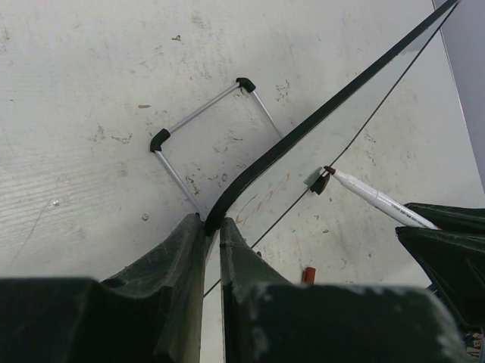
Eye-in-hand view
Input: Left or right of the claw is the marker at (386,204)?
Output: right
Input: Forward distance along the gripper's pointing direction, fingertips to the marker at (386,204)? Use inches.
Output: approx. 1.4in
